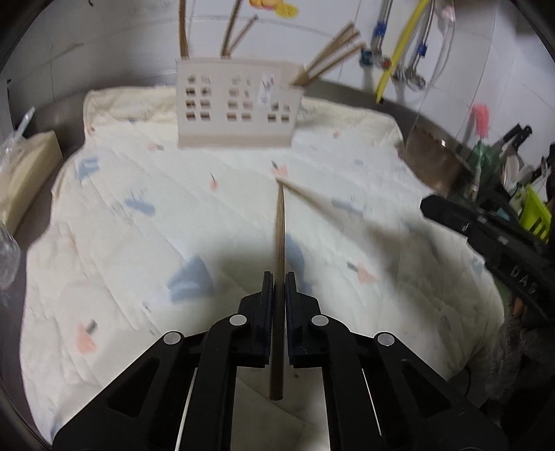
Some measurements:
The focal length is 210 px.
**Question:** I'm wondering how far the surface at (401, 142) is from the surface at (244, 261). Give it in centimetres. Return JSON.
**Answer:** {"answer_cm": 55.4}

**Question:** What is the Euclidean distance between the surface at (190, 50) and the surface at (338, 252), in centimetres? Return JSON.
**Answer:** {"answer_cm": 42.0}

**Question:** Could you estimate how far the surface at (280, 139) is from the camera, in centimetres? Return JSON.
**Answer:** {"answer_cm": 33.3}

**Question:** Distance of the surface at (244, 261) from the lens, in centimetres? Return JSON.
**Answer:** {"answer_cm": 18.7}

**Question:** Depth of the surface at (222, 155) from the viewer, in centimetres? Return JSON.
**Answer:** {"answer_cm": 29.7}

**Question:** Camera-to-surface at (392, 330) range, in centimetres? Return JSON.
**Answer:** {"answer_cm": 15.9}

**Question:** Check if the surface at (190, 50) is closer to camera than the surface at (401, 142). Return JSON.
**Answer:** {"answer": true}

**Question:** Would the surface at (338, 252) be more than 9 centimetres from the camera in this shot? Return JSON.
**Answer:** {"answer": true}

